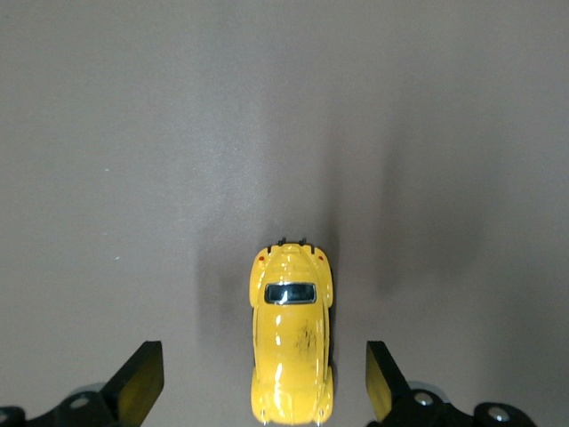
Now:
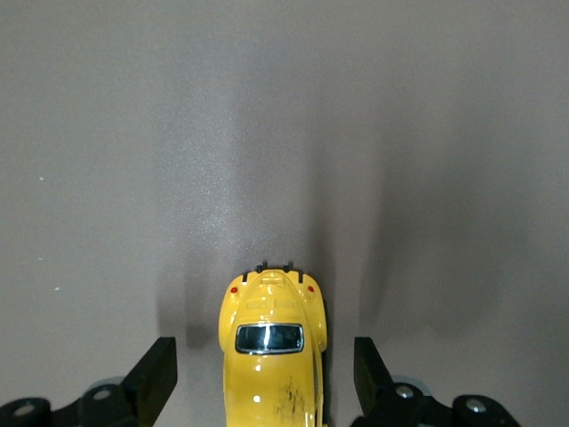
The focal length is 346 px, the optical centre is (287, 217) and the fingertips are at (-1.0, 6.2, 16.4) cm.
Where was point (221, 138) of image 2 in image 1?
[251, 140]
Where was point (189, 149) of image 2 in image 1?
[225, 148]
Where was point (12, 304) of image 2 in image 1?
[80, 270]
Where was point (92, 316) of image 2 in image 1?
[144, 280]
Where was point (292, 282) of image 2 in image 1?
[306, 253]
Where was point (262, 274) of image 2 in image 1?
[283, 247]
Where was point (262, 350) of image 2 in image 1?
[283, 301]
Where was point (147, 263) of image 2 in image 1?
[189, 238]
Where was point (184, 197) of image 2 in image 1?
[221, 186]
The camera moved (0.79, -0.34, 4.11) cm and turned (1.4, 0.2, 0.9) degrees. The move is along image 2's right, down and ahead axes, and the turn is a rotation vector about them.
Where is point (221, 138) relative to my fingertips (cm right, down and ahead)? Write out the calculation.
Same point in image 1: (251, 140)
Lens distortion: small
Corrected for the turn = (251, 140) rotated by (-1.4, -0.2, -0.9) degrees = (249, 149)
Parallax in x = 249 - 221 = 28 px
Pixels from centre = 249 - 287 = -38 px
Depth = (focal length * move right - pixels from centre * move ahead) / parallax = (346 * 0.79 - (-38) * 4.11) / 28 = (273.34 - (-156.18)) / 28 = 429.52 / 28 = 15.3 cm
Right of the camera = (x - centre x) * depth / focal length = (221 - 287) * 15.3 / 346 = -2.9 cm
Down from the camera = (y - centre y) * depth / focal length = (138 - 217) * 15.3 / 346 = -3.5 cm
Offset = (right, down, depth) - fingertips = (-2.9, -3.5, 15.3) - (-1.0, 6.2, 16.4) = (-1.9, -9.7, -1.1) cm
Between the fingers? no
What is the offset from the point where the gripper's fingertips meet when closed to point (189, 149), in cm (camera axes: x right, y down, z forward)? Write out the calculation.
Same point in image 1: (225, 148)
Lens distortion: small
Corrected for the turn = (225, 148) rotated by (-1.4, -0.2, -0.9) degrees = (223, 158)
Parallax in x = 223 - 189 = 34 px
Pixels from centre = 223 - 287 = -64 px
Depth = (focal length * move right - pixels from centre * move ahead) / parallax = (346 * 0.79 - (-64) * 4.11) / 34 = (273.34 - (-263.04)) / 34 = 536.38 / 34 = 15.8 cm
Right of the camera = (x - centre x) * depth / focal length = (189 - 287) * 15.8 / 346 = -4.5 cm
Down from the camera = (y - centre y) * depth / focal length = (149 - 217) * 15.8 / 346 = -3.1 cm
Offset = (right, down, depth) - fingertips = (-4.5, -3.1, 15.8) - (-1.0, 6.2, 16.4) = (-3.5, -9.3, -0.6) cm
Between the fingers? no
